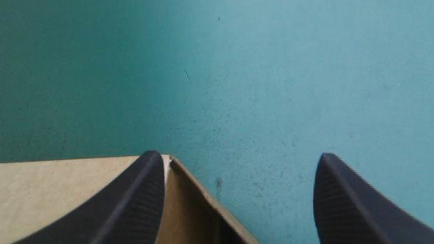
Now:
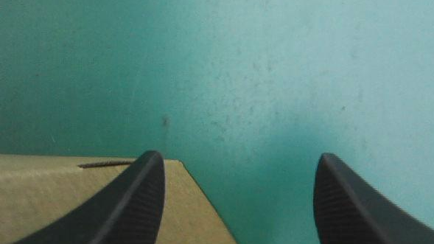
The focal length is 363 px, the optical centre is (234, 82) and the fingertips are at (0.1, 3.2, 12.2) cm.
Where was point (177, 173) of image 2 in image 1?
[231, 217]
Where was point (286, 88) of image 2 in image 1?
[306, 158]
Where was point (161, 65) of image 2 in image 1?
[216, 141]
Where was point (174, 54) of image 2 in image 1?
[225, 134]
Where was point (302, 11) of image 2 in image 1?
[315, 107]
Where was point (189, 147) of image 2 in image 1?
[236, 201]
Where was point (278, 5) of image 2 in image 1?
[298, 103]
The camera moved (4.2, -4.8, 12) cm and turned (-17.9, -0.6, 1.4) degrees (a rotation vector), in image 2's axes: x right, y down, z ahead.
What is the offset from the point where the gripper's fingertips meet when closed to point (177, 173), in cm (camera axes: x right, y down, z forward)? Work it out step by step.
Same point in image 1: (231, 217)
Lens distortion: small
With the camera's turn undone = (231, 217) rotated by (17.9, 0.6, -1.4) degrees = (237, 98)
Parallax in y = 98 - 173 = -75 px
Pixels from centre = 98 - 82 = 16 px
Depth = (focal length * move down - pixels from centre * move ahead) / parallax = (363 * (-4.8) - 16 * 12) / (-75) = (-1742.4 - 192) / (-75) = -1934.4 / (-75) = 25.8 cm
Right of the camera = (x - centre x) * depth / focal length = (177 - 234) * 25.8 / 363 = -4.1 cm
Down from the camera = (y - centre y) * depth / focal length = (173 - 82) * 25.8 / 363 = 6.5 cm
From the fingertips = (right, down, depth) - fingertips = (-4.1, 6.5, 25.8) - (0.1, 3.2, 12.2) = (-4.2, 3.3, 13.6) cm
Between the fingers? no
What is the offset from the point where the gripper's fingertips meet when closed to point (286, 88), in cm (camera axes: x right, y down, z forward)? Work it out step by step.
Same point in image 1: (306, 158)
Lens distortion: small
With the camera's turn undone = (306, 158) rotated by (17.9, 0.6, -1.4) degrees = (309, 42)
Parallax in y = 42 - 88 = -46 px
Pixels from centre = 42 - 82 = -40 px
Depth = (focal length * move down - pixels from centre * move ahead) / parallax = (363 * (-4.8) - (-40) * 12) / (-46) = (-1742.4 - (-480)) / (-46) = -1262.4 / (-46) = 27.4 cm
Right of the camera = (x - centre x) * depth / focal length = (286 - 234) * 27.4 / 363 = 3.9 cm
Down from the camera = (y - centre y) * depth / focal length = (88 - 82) * 27.4 / 363 = 0.5 cm
From the fingertips = (right, down, depth) - fingertips = (3.9, 0.5, 27.4) - (0.1, 3.2, 12.2) = (3.8, -2.7, 15.2) cm
Between the fingers? no
